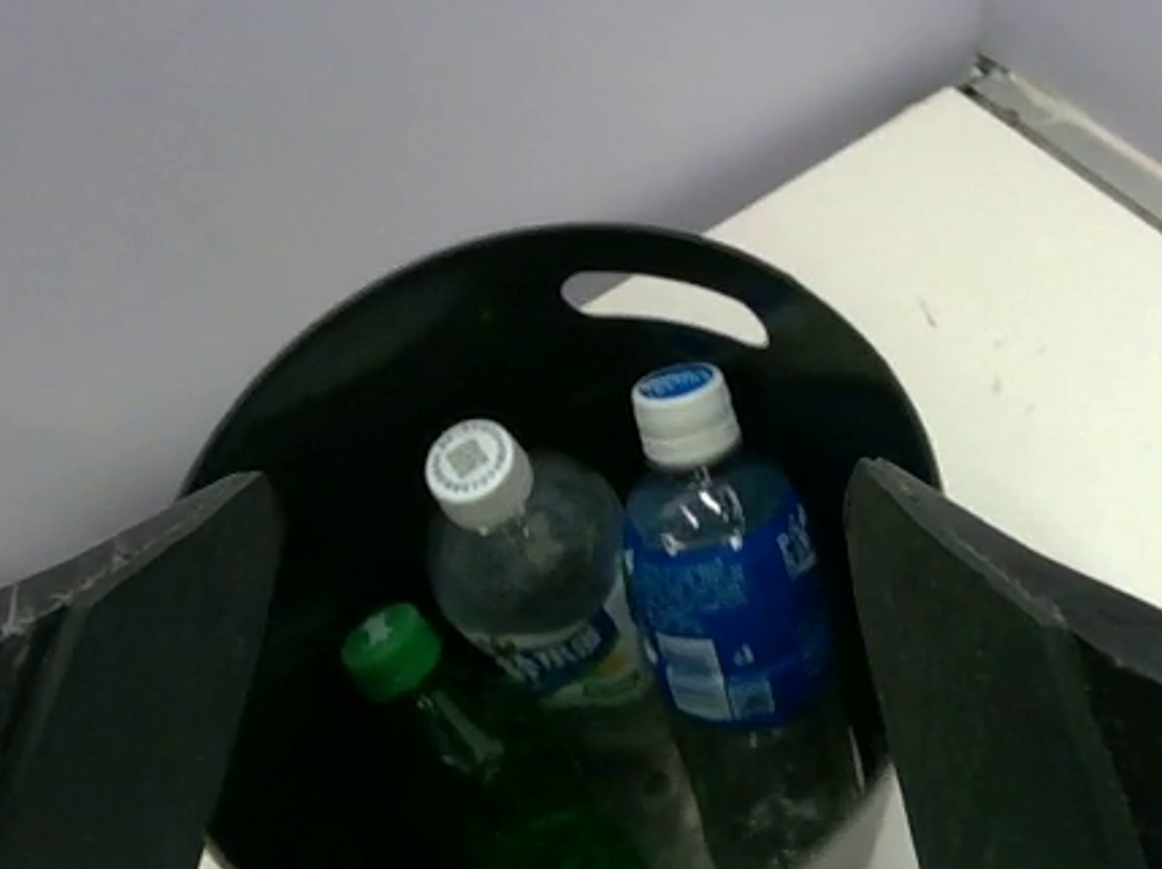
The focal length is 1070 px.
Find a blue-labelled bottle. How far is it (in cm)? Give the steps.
Pixel: (729, 599)
Edges: (644, 653), (825, 603)
Size in pixels = √((825 − 644)² + (653 − 603)²) = 188 px
Actual size ≈ 6.0 cm
Distance from the camera = focal length × actual size / size in pixels = 1070 × 6.0 / 188 = 34.1 cm
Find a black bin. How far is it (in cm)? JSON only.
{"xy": [469, 331], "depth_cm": 33.6}
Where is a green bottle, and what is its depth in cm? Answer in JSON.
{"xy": [499, 756], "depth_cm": 37.3}
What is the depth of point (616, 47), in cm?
53.9
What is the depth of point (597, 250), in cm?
31.8
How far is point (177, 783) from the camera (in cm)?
11.4
